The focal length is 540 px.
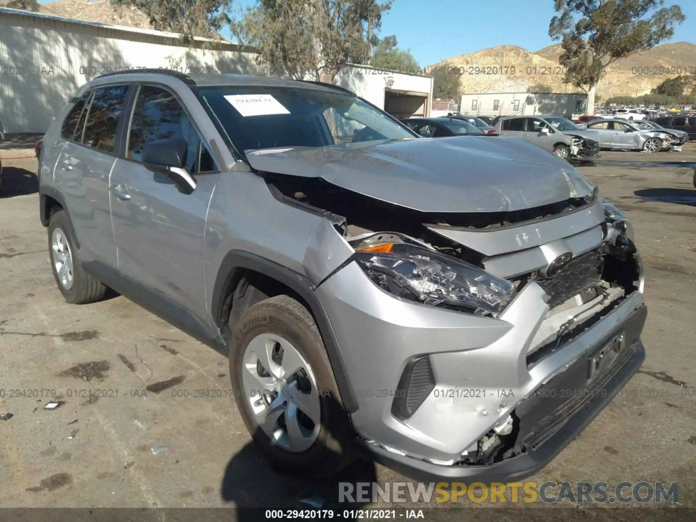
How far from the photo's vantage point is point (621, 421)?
3.12 meters

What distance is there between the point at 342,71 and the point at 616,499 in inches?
1214

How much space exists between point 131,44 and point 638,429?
2560 cm

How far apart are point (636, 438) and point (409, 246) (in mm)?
1845

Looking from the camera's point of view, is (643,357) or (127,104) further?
(127,104)

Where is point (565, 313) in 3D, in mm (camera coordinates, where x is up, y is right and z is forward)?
(-252, 1048, 2578)

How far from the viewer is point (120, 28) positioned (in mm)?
22906

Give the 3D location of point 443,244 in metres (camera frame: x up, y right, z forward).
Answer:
(0.07, 0.43, 2.39)

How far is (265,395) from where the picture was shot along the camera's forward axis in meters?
2.66

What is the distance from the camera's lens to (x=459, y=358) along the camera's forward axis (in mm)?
2008

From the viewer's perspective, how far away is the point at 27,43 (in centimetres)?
2039

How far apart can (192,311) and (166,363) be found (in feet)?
2.91

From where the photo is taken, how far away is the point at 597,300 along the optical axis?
2805 mm

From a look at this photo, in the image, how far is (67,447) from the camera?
115 inches

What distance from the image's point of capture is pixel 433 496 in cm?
258

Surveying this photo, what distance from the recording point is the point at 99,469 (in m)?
2.73

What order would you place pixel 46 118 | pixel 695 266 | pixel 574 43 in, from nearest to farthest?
pixel 695 266 → pixel 46 118 → pixel 574 43

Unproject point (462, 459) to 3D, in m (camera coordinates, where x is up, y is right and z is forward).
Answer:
(-0.76, 0.44, 2.06)

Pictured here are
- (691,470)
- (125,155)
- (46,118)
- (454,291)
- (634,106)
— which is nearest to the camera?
(454,291)

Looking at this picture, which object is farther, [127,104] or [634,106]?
[634,106]

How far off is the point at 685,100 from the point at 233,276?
88248 mm

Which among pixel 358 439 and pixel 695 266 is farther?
pixel 695 266

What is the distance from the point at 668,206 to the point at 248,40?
20.4m
